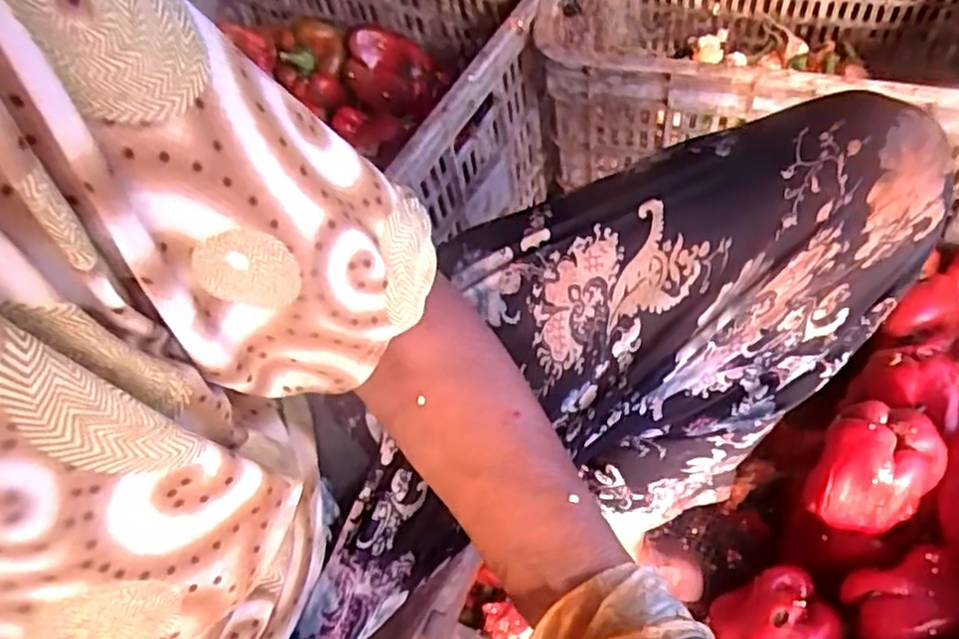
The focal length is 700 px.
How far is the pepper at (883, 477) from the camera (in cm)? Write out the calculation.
Edges: (906, 409), (851, 533)
Physical size ≈ 11.2 cm
Size in pixels = √((906 − 851)² + (533 − 409)²) = 136 px
Depth = focal length × physical size ÷ size in pixels = 700 × 11.2 ÷ 136 = 57.6 cm
